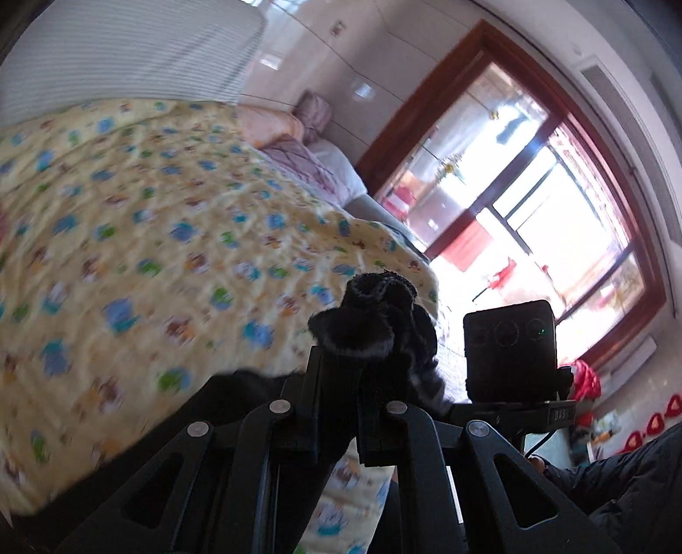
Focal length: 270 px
<question>Who's closer to the camera, the spot at pixel (535, 218) or the spot at pixel (535, 152)?</question>
<answer>spot at pixel (535, 152)</answer>
<question>Who's closer to the camera, the spot at pixel (332, 112) or the spot at pixel (281, 148)?</question>
<answer>spot at pixel (281, 148)</answer>
<question>Who's closer to the camera, the spot at pixel (517, 236) or the spot at pixel (348, 90)?</question>
<answer>spot at pixel (348, 90)</answer>
<question>Give the depth of the spot at pixel (454, 92) relative to the camera. Measure in metres. Roughly is fine.</question>
<answer>1.4</answer>
